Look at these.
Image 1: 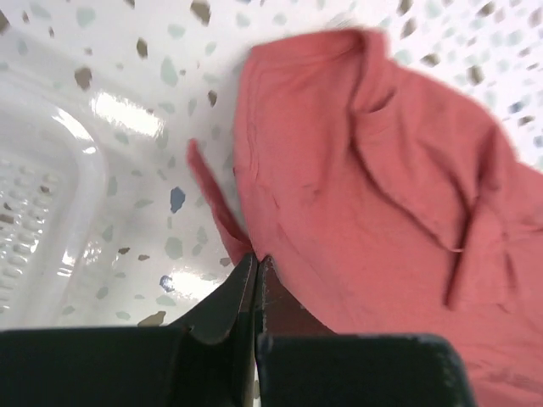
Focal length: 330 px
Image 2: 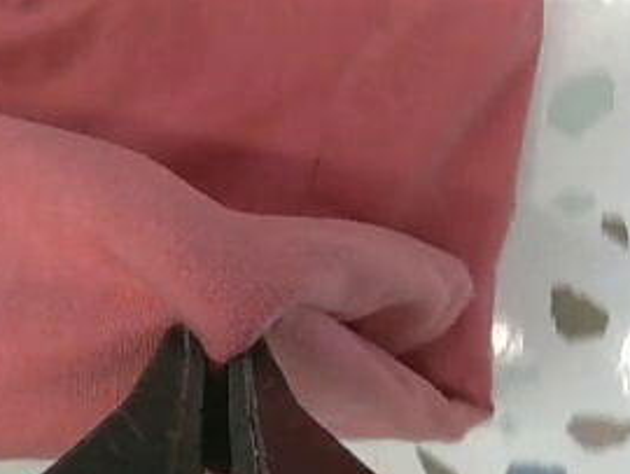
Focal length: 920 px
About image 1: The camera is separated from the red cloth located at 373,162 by 0.316 metres.
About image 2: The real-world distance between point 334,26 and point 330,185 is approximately 0.048 metres.
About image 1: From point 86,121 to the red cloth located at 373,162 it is 0.250 metres.
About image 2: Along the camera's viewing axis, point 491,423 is 0.303 metres out.
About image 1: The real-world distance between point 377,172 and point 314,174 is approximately 0.062 metres.
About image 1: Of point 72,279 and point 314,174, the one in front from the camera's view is point 72,279.
